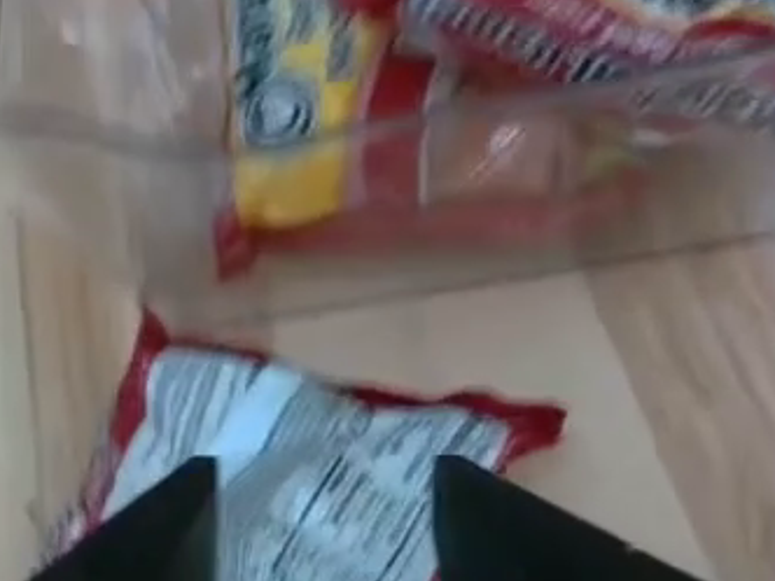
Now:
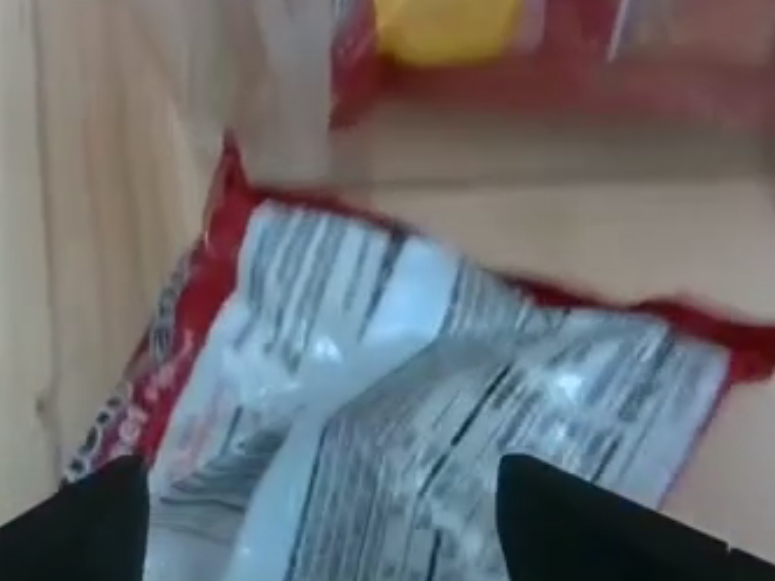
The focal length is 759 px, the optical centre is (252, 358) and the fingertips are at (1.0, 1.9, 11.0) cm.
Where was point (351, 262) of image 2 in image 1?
[225, 388]
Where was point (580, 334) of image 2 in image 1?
[395, 427]
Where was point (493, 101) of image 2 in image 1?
[347, 242]
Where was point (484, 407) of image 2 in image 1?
[323, 490]
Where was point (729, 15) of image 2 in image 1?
[506, 161]
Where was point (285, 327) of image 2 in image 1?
[177, 443]
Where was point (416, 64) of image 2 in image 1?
[278, 226]
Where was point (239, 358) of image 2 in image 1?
[146, 468]
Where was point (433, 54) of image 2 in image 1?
[289, 218]
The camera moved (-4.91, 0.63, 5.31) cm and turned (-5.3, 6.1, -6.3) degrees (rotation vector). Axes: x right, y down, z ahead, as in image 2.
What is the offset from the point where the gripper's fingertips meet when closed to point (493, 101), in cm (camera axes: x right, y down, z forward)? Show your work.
In image 1: (347, 242)
Lens distortion: small
Corrected for the turn = (347, 242) rotated by (5.3, -6.1, 6.3) degrees = (283, 177)
Disparity in x = 283 - 493 = -210 px
Pixels from centre = 283 - 252 = 31 px
Depth = (focal length * move right - pixels from centre * move ahead) / disparity = (759 * (-4.91) - 31 * 5.31) / (-210) = (-3726.69 - 164.61) / (-210) = -3891.3 / (-210) = 18.5 cm
Right of the camera = (x - centre x) * depth / focal length = (493 - 252) * 18.5 / 759 = 5.9 cm
Down from the camera = (y - centre y) * depth / focal length = (101 - 358) * 18.5 / 759 = -6.3 cm
From the fingertips = (right, down, depth) - fingertips = (5.9, -6.3, 18.5) - (1.0, 1.9, 11.0) = (4.9, -8.2, 7.5) cm
Would the fingertips close on that exact spot? no
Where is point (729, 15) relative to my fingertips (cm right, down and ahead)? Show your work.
In image 1: (506, 161)
Lens distortion: small
Corrected for the turn = (506, 161) rotated by (5.3, -6.1, 6.3) degrees = (448, 116)
Disparity in x = 448 - 729 = -281 px
Pixels from centre = 448 - 252 = 196 px
Depth = (focal length * move right - pixels from centre * move ahead) / disparity = (759 * (-4.91) - 196 * 5.31) / (-281) = (-3726.69 - 1040.76) / (-281) = -4767.45 / (-281) = 17.0 cm
Right of the camera ≈ 10.9 cm
Down from the camera ≈ -7.8 cm
From the fingertips = (right, down, depth) - fingertips = (10.9, -7.8, 17.0) - (1.0, 1.9, 11.0) = (9.9, -9.7, 6.0) cm
Would the fingertips close on that exact spot? no
